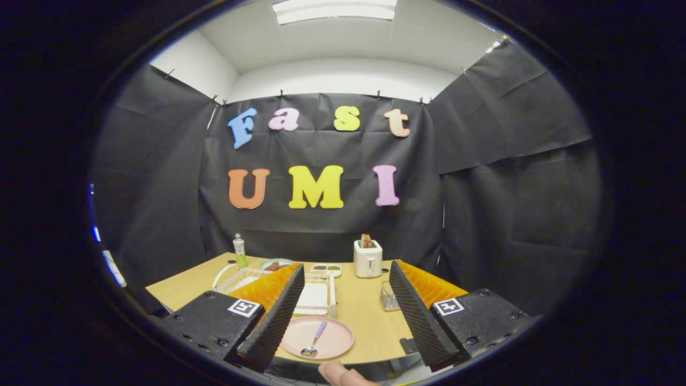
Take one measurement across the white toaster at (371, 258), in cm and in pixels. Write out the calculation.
True size ≈ 12.6 cm
Edges: (353, 258), (382, 258)
Size in pixels = 382 - 353 = 29 px
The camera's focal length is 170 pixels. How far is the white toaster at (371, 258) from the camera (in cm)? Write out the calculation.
Depth = focal length × true size / size in pixels = 170 × 12.6 / 29 = 73.9 cm
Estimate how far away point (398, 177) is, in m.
1.080
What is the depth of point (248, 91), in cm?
103.9
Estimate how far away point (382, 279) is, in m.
0.682
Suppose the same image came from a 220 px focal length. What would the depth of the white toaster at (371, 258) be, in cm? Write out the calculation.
Depth = focal length × true size / size in pixels = 220 × 12.6 / 29 = 95.6 cm
